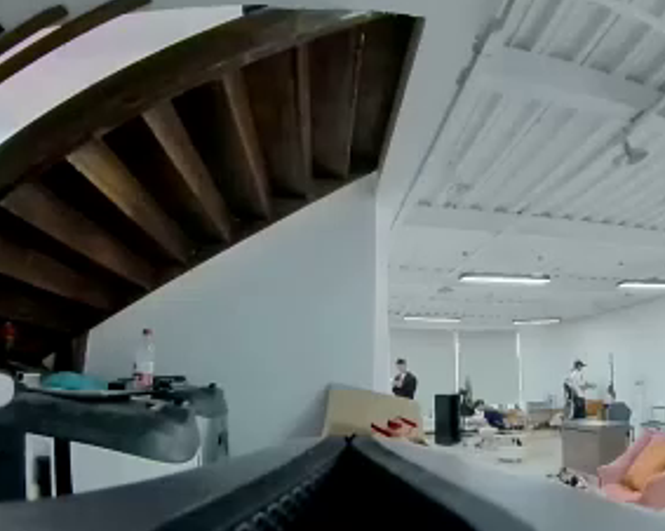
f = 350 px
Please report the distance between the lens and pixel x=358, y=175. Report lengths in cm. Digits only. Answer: 223.9
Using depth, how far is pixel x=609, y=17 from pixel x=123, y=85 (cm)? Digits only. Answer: 192.0
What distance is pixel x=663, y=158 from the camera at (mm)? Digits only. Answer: 1916
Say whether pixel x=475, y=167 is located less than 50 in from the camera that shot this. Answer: nope
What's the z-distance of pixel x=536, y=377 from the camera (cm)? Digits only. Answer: 522.4
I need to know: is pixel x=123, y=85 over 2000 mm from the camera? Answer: nope
